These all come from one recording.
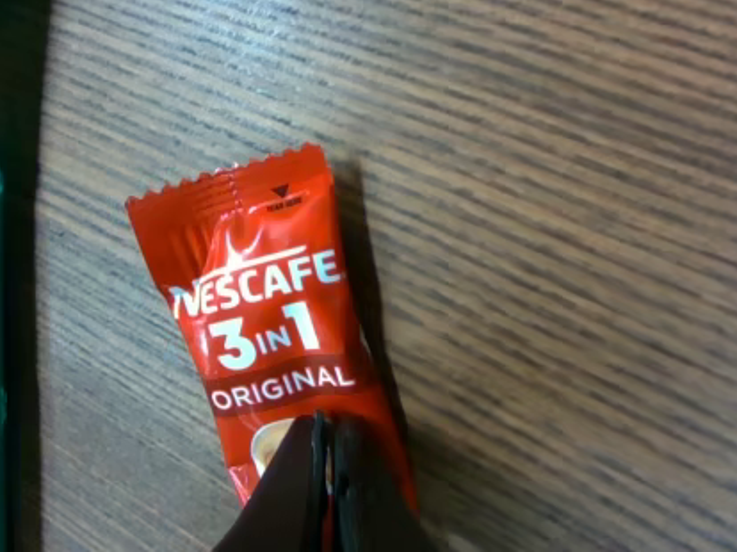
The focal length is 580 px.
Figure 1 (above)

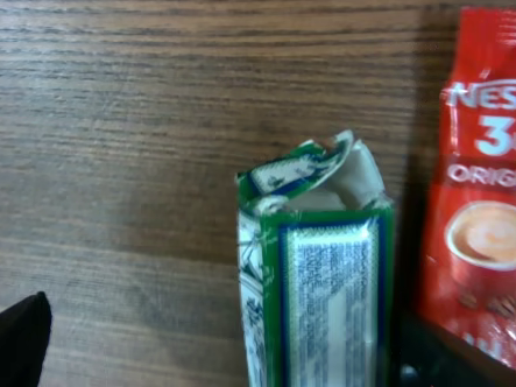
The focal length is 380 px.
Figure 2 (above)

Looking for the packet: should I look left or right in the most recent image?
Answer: right
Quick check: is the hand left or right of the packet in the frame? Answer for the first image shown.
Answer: right
